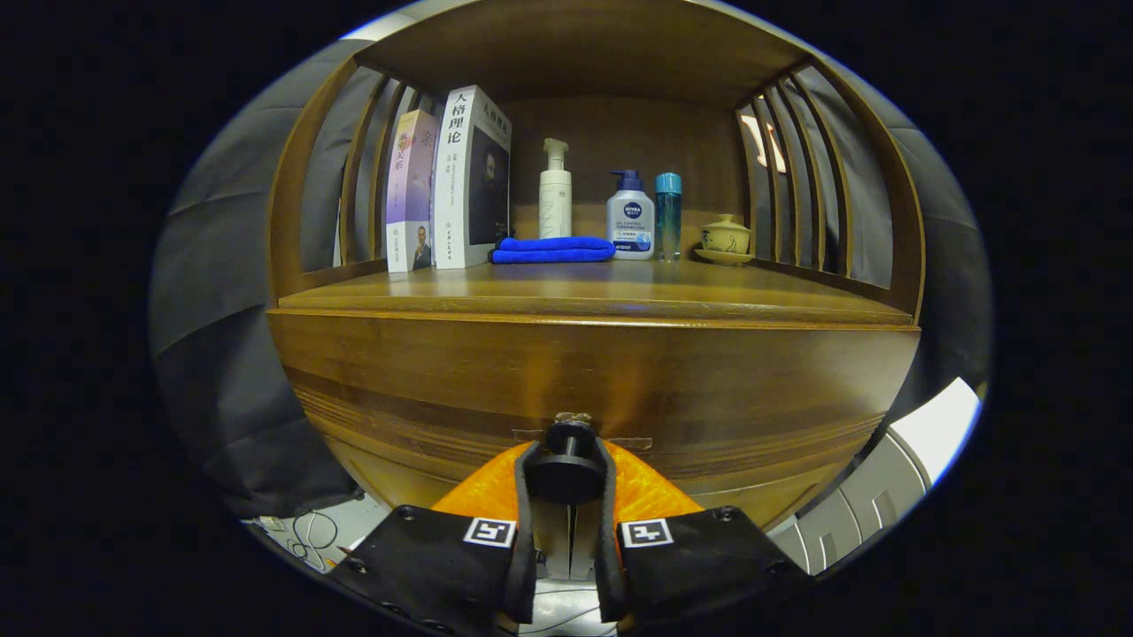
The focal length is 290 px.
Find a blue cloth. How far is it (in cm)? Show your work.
Pixel: (568, 249)
Edges: (491, 251), (614, 249)
Span in pixels = √((614 - 491)² + (251 - 249)²) = 123 px
Actual span ≈ 13.2 cm
Depth = focal length × actual span / span in pixels = 290 × 13.2 / 123 = 31.1 cm
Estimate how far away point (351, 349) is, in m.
0.146
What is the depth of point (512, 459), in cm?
11.8
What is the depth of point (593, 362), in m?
0.135
